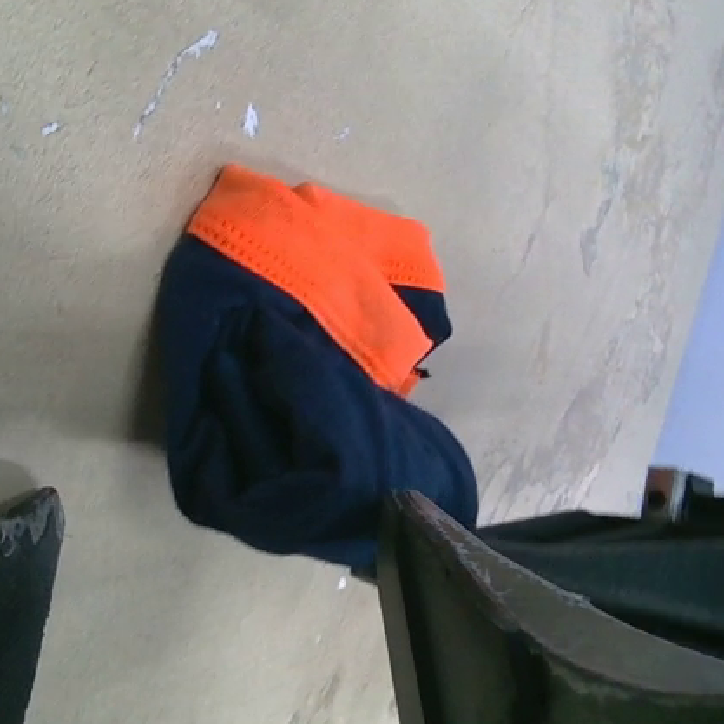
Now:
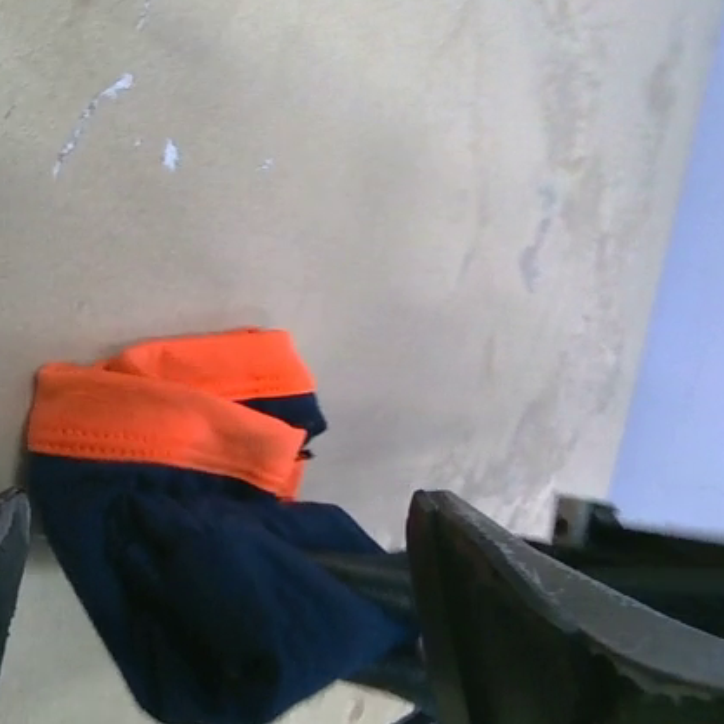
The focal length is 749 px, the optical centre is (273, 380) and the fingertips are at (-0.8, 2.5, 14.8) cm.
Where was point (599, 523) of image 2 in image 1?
[697, 495]
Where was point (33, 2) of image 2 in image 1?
out of view
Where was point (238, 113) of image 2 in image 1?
[319, 77]
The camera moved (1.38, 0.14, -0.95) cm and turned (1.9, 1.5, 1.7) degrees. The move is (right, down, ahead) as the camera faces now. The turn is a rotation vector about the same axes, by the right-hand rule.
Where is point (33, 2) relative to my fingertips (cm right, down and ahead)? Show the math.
Same point in image 1: out of view, so can't triangulate
Estimated depth ≈ 14.4 cm
Right of the camera = (x - centre x) * depth / focal length = (33 - 273) * 14.4 / 749 = -4.6 cm
Down from the camera = (y - centre y) * depth / focal length = (2 - 380) * 14.4 / 749 = -7.3 cm
From the fingertips = (right, down, depth) - fingertips = (-4.6, -7.3, 14.4) - (-0.8, 2.5, 14.8) = (-3.8, -9.8, -0.4) cm
Would the fingertips close on that exact spot? no
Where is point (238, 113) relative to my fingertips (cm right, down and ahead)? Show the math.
Same point in image 1: (319, 77)
Lens distortion: small
Corrected for the turn = (319, 77) rotated by (-1.9, -1.5, -1.7) degrees = (290, 105)
Parallax in x = 290 - 238 = 52 px
Pixels from centre = 290 - 273 = 17 px
Depth = (focal length * move right - pixels from centre * move ahead) / parallax = (749 * 1.38 - 17 * (-0.95)) / 52 = (1033.62 - (-16.15)) / 52 = 1049.77 / 52 = 20.2 cm
Right of the camera = (x - centre x) * depth / focal length = (238 - 273) * 20.2 / 749 = -0.9 cm
Down from the camera = (y - centre y) * depth / focal length = (113 - 380) * 20.2 / 749 = -7.2 cm
From the fingertips = (right, down, depth) - fingertips = (-0.9, -7.2, 20.2) - (-0.8, 2.5, 14.8) = (-0.1, -9.7, 5.4) cm
Would the fingertips close on that exact spot? no
